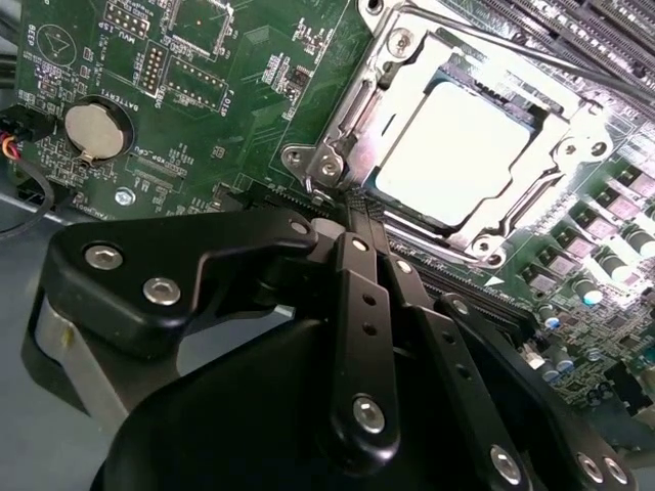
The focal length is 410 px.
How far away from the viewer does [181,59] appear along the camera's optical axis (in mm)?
132

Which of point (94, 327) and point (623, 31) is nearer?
point (94, 327)

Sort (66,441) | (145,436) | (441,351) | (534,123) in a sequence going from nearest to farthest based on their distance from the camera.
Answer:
(145,436), (441,351), (534,123), (66,441)

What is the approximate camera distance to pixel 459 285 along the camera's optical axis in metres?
0.176

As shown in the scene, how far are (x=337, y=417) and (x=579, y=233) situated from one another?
14.4cm

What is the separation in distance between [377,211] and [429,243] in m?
0.031

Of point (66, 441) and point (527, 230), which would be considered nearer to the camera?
point (527, 230)

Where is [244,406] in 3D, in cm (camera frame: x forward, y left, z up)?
(6.5, 1.3, -2.6)

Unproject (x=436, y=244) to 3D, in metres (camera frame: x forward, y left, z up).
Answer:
(0.165, -0.045, -0.001)

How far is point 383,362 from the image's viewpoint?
0.246 feet

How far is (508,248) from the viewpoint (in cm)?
16.8

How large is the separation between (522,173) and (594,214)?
37 mm

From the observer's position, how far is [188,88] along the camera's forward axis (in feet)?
0.449

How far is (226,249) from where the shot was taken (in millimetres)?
90

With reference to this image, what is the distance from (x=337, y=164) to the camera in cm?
14.3

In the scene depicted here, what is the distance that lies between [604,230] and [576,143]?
39 mm

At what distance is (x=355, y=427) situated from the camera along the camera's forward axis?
60mm

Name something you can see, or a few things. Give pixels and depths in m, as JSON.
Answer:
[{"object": "cpu", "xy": [451, 153], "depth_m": 0.138}, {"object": "socket", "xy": [338, 133], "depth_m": 0.138}]
